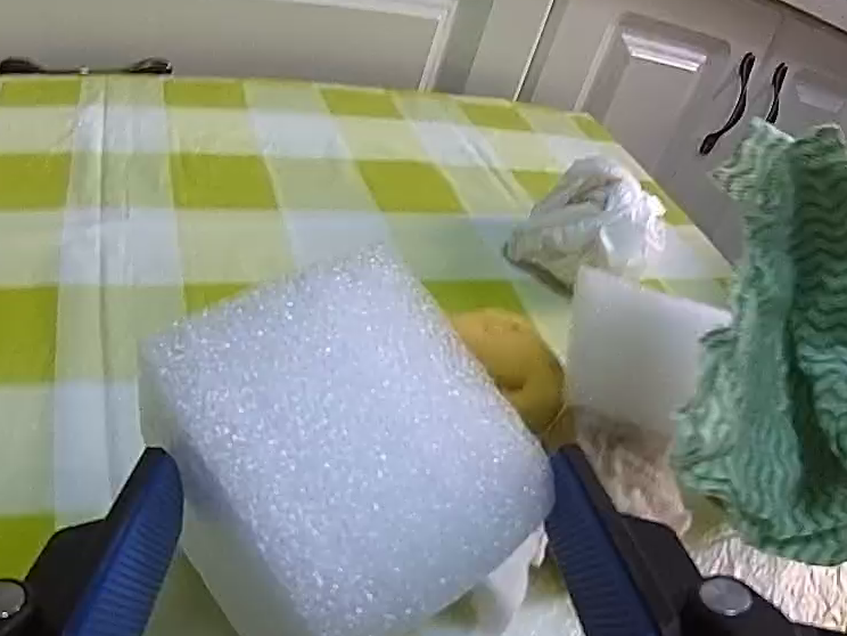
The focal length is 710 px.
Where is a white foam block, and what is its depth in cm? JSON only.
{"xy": [351, 454], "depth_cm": 10.5}
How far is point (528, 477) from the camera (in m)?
0.113
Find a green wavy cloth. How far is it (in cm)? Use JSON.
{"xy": [812, 459], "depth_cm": 17.6}
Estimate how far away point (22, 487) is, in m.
0.217
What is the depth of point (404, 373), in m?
0.115
